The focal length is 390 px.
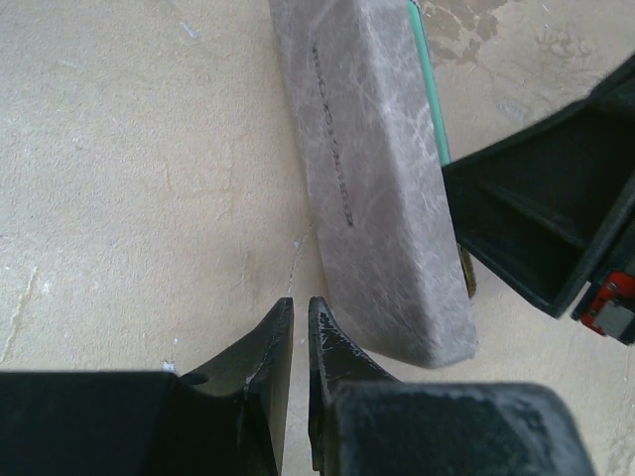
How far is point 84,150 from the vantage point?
0.16 metres

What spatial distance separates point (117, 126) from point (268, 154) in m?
0.07

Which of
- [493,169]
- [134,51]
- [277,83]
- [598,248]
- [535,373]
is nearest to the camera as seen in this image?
[598,248]

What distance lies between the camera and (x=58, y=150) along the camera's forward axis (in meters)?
0.15

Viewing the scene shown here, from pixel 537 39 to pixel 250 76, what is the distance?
7.77 inches

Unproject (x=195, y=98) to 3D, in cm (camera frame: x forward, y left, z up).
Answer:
(17.3, 5.7, 6.4)

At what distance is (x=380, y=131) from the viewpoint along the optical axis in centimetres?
11.2

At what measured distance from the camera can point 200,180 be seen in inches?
6.75

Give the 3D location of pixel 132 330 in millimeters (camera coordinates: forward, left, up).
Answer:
(158, 78, -37)

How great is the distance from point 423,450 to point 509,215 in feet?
0.42

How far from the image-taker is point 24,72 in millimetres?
150

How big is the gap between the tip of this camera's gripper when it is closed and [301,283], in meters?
0.04

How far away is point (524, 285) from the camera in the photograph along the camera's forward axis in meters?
0.13

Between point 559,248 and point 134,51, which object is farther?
point 134,51

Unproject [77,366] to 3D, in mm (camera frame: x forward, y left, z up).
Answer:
(150, 96, -49)

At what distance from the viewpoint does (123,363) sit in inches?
6.15

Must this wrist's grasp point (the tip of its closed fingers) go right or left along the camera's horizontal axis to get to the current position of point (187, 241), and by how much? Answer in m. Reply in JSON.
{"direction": "left", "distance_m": 0.051}

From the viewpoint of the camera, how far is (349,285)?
0.15 m

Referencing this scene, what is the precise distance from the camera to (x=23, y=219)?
14.7cm

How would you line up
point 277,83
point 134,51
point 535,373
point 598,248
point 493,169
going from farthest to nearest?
point 535,373, point 277,83, point 134,51, point 493,169, point 598,248

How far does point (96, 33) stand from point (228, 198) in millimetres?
87

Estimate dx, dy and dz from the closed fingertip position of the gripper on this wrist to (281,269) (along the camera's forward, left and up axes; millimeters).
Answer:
(34, 11, 12)

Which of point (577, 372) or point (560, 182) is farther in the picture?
point (577, 372)

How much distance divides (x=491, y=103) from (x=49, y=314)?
253 millimetres

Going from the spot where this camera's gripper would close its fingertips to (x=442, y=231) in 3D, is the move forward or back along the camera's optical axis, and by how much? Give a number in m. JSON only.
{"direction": "back", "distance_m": 0.034}

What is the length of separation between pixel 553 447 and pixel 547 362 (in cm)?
24.8

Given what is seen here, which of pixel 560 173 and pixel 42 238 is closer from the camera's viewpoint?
pixel 560 173
